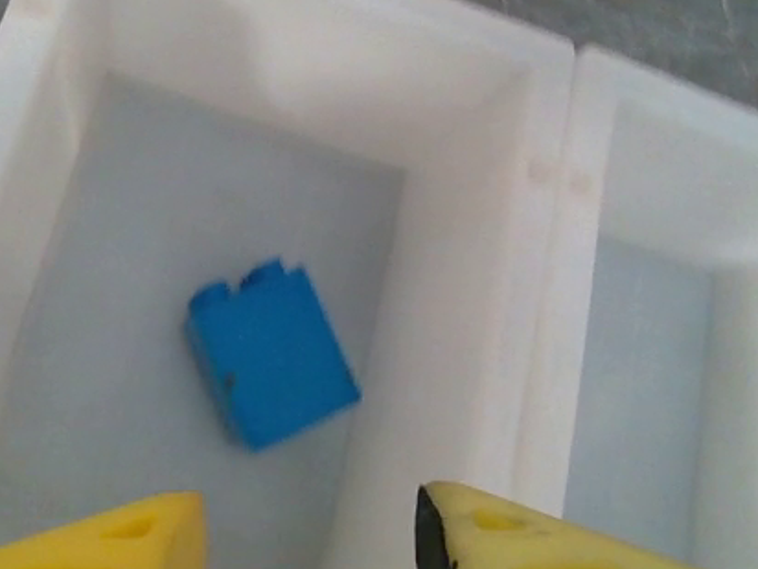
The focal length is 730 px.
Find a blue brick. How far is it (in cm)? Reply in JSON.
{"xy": [271, 356], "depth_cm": 18.1}
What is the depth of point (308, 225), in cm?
22.5
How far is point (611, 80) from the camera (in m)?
0.169
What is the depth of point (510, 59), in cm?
16.6
